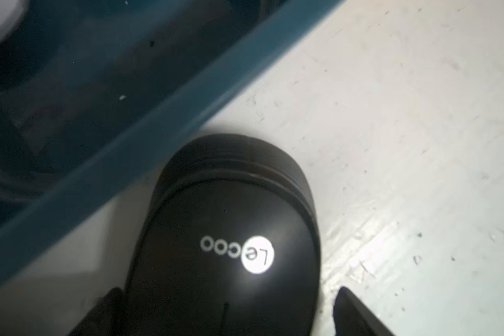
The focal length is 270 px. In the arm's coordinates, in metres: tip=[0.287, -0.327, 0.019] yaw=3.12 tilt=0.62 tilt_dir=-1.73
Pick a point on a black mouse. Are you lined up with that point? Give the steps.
Black mouse: pixel (228, 265)
Where the gripper would land if lowered vertically: (226, 293)
Gap right in the image ≈ -0.002 m
Gap up in the image ≈ 0.017 m
Image right, in the arm's axes = (cos(yaw), sin(yaw)) = (cos(3.12), sin(3.12)) = (-1.000, 0.022)
Image up, in the arm's axes = (-sin(yaw), cos(yaw)) = (-0.022, -1.000)
Move = gap right × image right + gap up × image up = -0.002 × (-1.000, 0.022) + 0.017 × (-0.022, -1.000) = (0.002, -0.017) m
Target = tip + move = (0.287, -0.327) + (0.002, -0.017) = (0.289, -0.344) m
Distance to move = √(0.002² + (-0.017)²) = 0.017 m
Lined up (within 0.02 m)? 0.017 < 0.02, so yes
